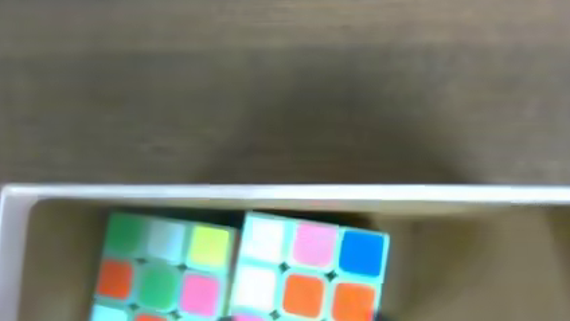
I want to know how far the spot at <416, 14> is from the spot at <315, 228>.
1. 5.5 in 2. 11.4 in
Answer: 1.
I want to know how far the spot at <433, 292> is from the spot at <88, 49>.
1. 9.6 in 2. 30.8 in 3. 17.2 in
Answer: 1.
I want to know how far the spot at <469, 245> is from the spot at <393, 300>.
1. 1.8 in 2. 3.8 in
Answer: 1.
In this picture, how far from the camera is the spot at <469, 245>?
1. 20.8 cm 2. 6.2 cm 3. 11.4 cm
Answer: 1.
